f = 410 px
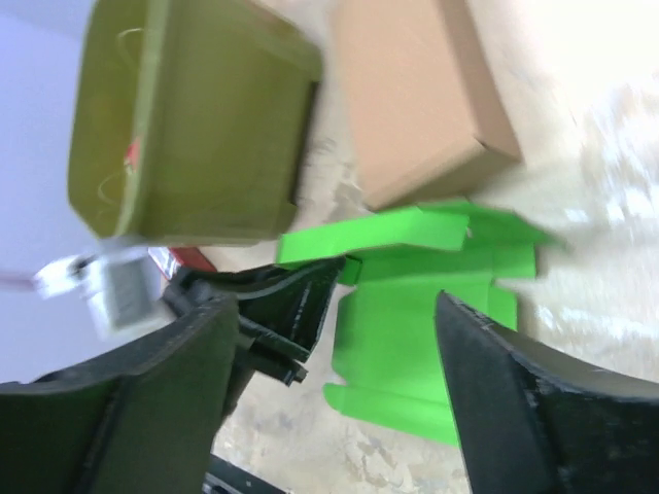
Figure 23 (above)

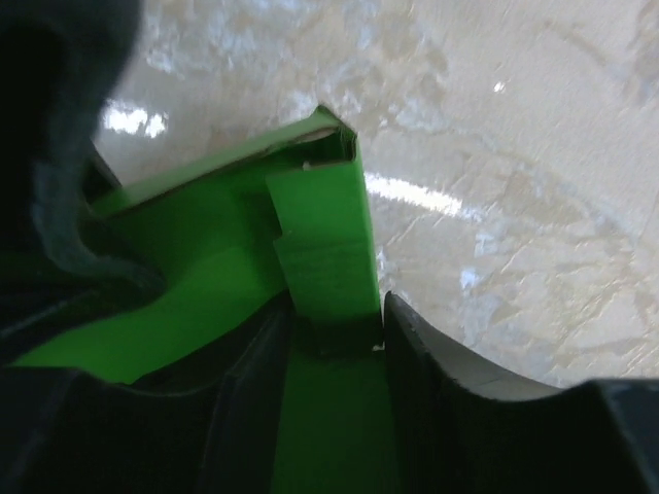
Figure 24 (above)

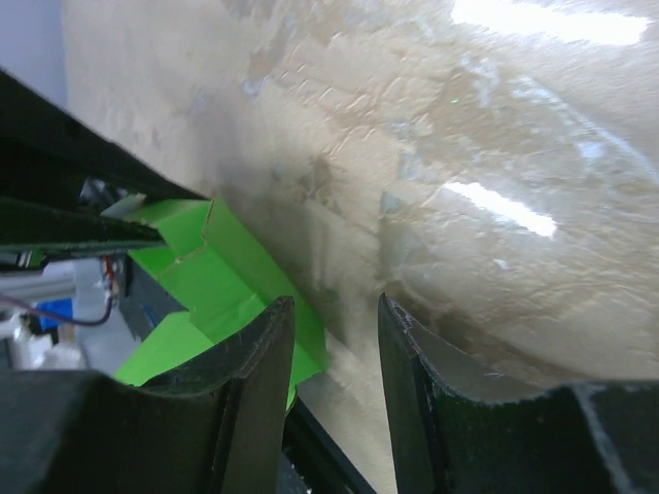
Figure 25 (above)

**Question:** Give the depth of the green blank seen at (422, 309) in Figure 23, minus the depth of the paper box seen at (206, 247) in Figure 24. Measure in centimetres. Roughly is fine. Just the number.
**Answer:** 17

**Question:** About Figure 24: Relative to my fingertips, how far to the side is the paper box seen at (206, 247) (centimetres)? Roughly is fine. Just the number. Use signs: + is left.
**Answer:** 4

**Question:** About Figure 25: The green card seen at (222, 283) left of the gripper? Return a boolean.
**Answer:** true

